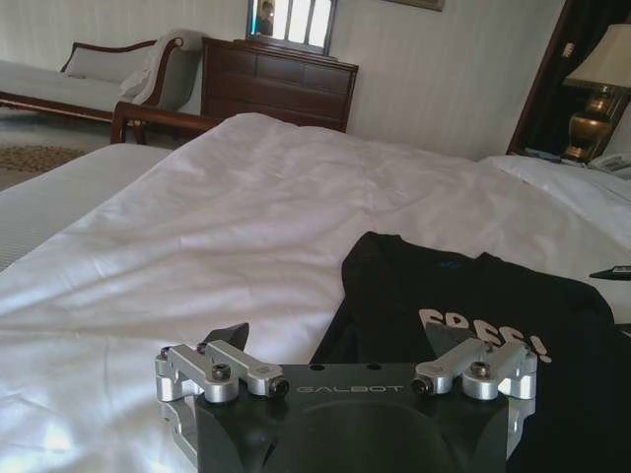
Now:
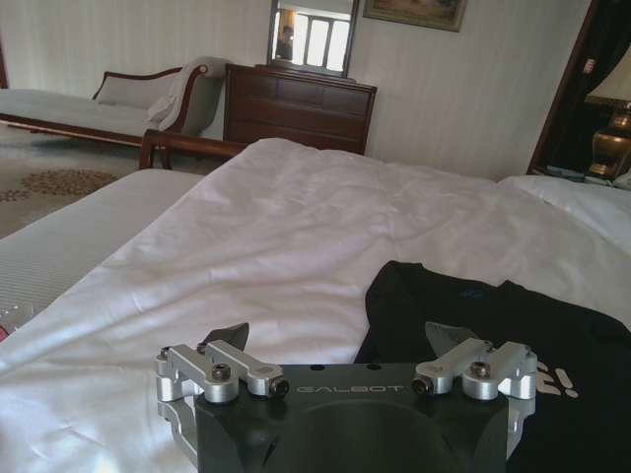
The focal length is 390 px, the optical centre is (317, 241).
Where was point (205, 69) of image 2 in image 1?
[181, 42]
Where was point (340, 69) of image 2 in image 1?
[321, 46]
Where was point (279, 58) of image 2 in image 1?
[259, 34]
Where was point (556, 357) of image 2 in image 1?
[533, 326]
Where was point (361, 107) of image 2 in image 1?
[342, 86]
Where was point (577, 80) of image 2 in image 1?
[556, 64]
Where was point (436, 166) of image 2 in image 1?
[416, 148]
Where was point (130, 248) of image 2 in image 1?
[94, 216]
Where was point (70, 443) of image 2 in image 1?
[17, 411]
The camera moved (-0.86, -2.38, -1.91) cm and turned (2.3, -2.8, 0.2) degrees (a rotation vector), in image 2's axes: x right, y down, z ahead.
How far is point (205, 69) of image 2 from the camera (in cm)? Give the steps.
Same point in image 1: (181, 42)
Lens distortion: small
Without the rotation = (181, 42) rotated by (-2.3, 2.8, -0.2) degrees = (204, 65)
Parallax in y = 65 - 69 = -4 px, too small to triangulate
Estimated depth ≈ 267.4 cm
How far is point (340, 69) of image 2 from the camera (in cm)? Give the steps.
Same point in image 1: (321, 46)
Lens distortion: small
Without the rotation = (321, 46) rotated by (-2.3, 2.8, -0.2) degrees = (339, 65)
Parallax in y = 65 - 69 = -4 px, too small to triangulate
Estimated depth ≈ 328.3 cm
